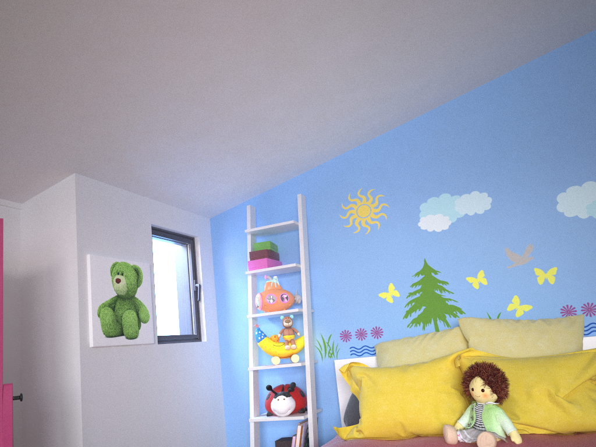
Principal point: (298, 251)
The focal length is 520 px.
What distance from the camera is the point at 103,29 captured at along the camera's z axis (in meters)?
1.72

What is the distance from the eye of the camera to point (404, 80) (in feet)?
8.72

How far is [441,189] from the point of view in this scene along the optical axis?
119 inches

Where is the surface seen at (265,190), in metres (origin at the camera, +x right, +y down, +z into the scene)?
(-0.22, -0.41, 3.44)

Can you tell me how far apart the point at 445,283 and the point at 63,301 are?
6.59 ft

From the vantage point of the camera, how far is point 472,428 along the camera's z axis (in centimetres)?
206

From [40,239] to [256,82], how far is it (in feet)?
4.28

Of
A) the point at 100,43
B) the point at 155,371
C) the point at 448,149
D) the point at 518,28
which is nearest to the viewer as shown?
the point at 100,43

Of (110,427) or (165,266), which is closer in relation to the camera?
(110,427)

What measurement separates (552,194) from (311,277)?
4.77 feet

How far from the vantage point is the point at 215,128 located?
8.26ft

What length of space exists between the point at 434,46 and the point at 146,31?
1364 mm

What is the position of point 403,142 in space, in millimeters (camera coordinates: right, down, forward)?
(642, -666, 3134)

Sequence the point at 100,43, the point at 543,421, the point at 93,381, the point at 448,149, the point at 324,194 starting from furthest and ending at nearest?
the point at 324,194 → the point at 448,149 → the point at 93,381 → the point at 543,421 → the point at 100,43

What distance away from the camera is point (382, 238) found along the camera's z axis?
3107 mm

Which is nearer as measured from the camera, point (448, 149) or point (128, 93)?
point (128, 93)

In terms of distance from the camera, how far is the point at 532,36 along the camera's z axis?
8.71 ft

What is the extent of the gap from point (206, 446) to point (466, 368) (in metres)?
1.69

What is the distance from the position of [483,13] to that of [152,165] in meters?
1.74

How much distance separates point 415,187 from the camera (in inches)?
121

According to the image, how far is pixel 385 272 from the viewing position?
308 centimetres

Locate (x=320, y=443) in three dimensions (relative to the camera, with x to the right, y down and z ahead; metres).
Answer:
(0.13, 1.15, 3.10)

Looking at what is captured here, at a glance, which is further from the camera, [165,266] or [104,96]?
[165,266]
